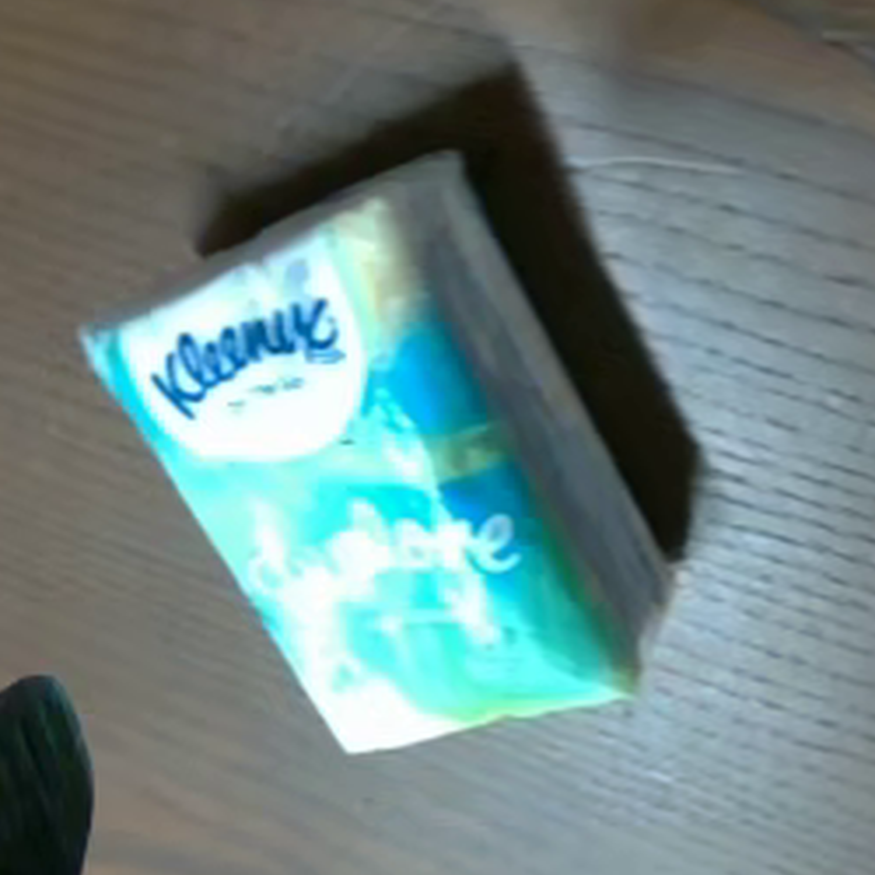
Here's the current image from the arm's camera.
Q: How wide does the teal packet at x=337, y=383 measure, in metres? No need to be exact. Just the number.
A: 0.05
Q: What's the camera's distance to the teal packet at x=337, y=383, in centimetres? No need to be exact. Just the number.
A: 14
